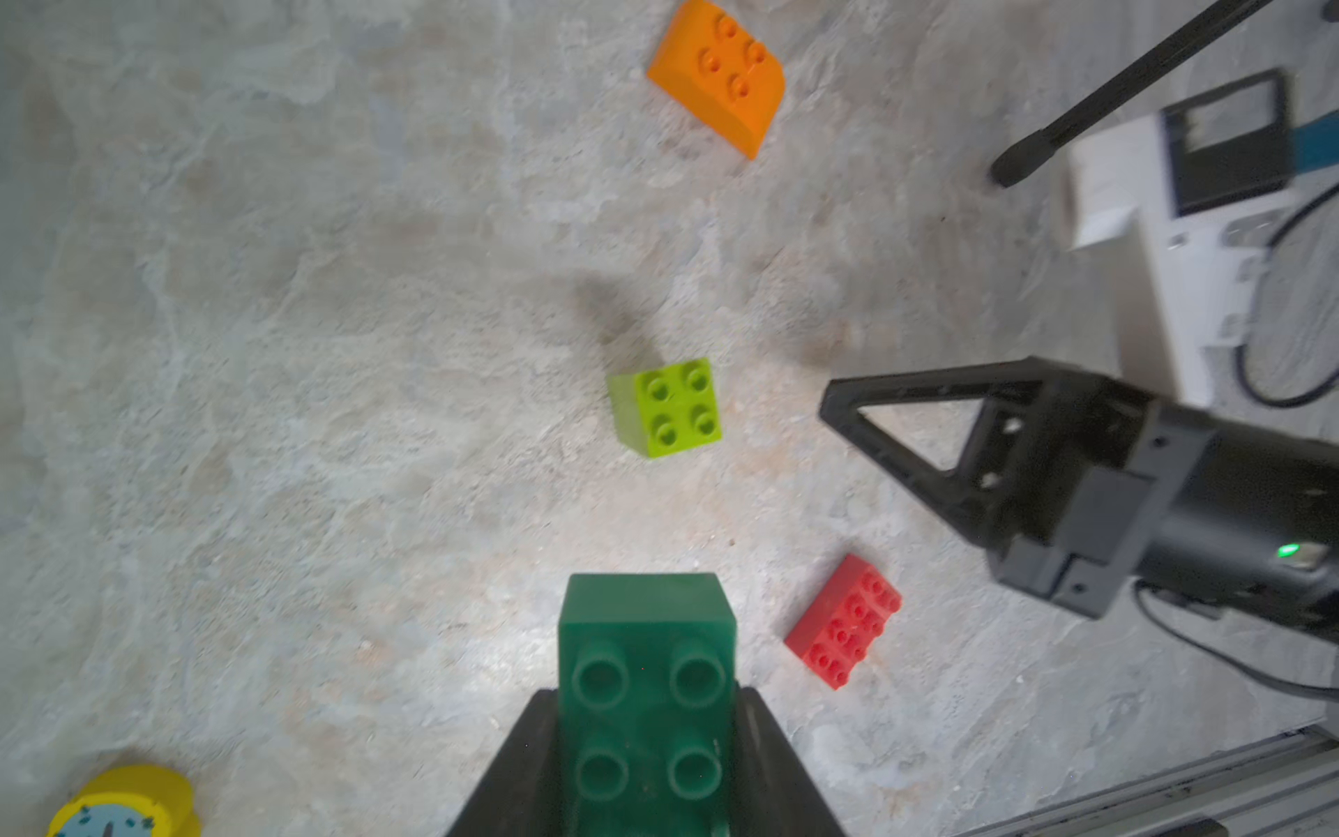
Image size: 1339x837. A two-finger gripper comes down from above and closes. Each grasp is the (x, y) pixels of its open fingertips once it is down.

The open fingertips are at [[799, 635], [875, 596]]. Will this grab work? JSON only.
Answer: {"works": false, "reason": "too_narrow"}

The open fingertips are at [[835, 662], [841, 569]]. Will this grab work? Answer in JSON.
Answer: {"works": false, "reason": "finger_hits_object"}

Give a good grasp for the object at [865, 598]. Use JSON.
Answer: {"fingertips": [[821, 550], [879, 642]]}

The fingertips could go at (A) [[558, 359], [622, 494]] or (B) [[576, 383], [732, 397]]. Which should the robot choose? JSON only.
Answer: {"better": "B", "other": "slips"}

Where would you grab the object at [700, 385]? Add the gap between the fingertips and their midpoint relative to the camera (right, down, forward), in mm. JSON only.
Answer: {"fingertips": [[640, 321], [667, 486]], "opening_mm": 70, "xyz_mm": [1, -14, 207]}

